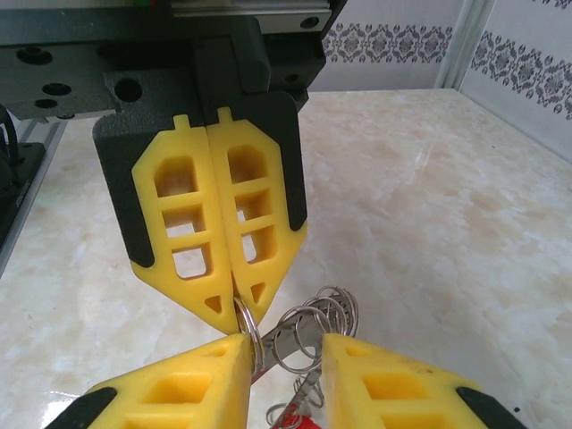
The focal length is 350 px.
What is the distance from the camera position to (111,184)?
8.4 centimetres

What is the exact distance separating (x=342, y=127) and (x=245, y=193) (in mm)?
481

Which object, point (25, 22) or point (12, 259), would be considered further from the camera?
point (12, 259)

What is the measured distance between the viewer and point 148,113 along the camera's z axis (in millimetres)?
85

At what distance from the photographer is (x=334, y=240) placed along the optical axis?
1.158 ft

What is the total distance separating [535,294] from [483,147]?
0.289 m

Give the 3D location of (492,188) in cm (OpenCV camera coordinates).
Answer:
(26.4, -3.9, 44.8)

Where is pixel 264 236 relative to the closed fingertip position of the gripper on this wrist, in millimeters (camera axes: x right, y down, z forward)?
(-7, -30, 14)

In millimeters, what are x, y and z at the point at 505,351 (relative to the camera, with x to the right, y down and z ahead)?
(172, 105, 273)

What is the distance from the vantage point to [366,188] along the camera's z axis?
427 mm

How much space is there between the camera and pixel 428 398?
61mm

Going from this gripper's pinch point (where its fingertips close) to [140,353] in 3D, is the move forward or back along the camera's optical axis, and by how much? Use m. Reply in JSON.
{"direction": "forward", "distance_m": 0.156}

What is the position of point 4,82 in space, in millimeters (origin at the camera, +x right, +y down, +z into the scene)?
(-69, -33, 85)

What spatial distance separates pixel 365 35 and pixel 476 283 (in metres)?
0.538

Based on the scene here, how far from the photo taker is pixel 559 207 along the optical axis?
427 millimetres

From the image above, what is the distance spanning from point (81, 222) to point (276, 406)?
25.5 cm

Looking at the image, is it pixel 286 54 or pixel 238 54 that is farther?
pixel 286 54

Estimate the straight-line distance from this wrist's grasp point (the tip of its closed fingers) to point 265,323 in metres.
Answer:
0.189

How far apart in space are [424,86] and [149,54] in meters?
0.803

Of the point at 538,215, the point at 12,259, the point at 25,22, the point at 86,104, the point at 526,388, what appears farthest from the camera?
the point at 538,215

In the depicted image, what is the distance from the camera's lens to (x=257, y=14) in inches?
3.85

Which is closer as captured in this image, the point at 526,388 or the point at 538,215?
the point at 526,388

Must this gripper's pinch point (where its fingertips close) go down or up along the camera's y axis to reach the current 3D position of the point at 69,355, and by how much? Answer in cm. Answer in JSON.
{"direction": "down", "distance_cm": 6.1}

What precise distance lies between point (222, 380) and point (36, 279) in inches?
11.68

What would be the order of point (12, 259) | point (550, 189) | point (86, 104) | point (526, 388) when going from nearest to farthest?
point (86, 104) → point (526, 388) → point (12, 259) → point (550, 189)

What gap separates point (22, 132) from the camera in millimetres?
461

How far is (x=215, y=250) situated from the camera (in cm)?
9.6
